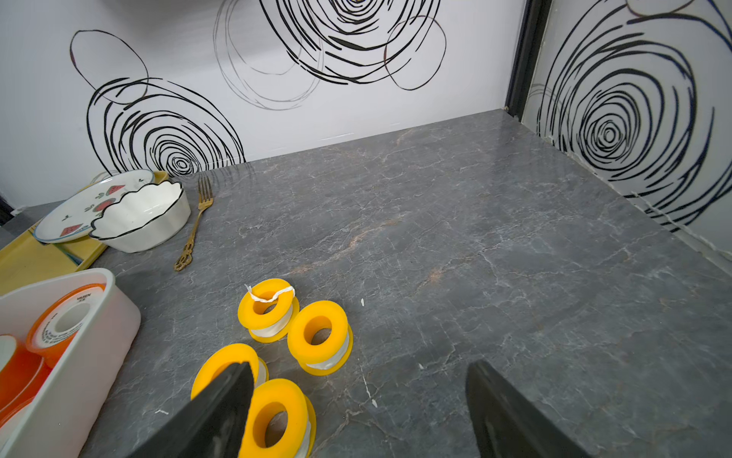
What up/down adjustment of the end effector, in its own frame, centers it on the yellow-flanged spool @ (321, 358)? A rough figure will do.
Down 0.10 m
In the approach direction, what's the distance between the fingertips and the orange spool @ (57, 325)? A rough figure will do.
0.13 m
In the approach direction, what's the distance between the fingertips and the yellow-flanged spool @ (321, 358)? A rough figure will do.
0.09 m
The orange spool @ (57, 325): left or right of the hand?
Left
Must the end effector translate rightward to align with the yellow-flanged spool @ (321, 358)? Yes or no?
No
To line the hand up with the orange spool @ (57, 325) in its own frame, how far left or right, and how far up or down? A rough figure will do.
Left 0.31 m / down 0.11 m
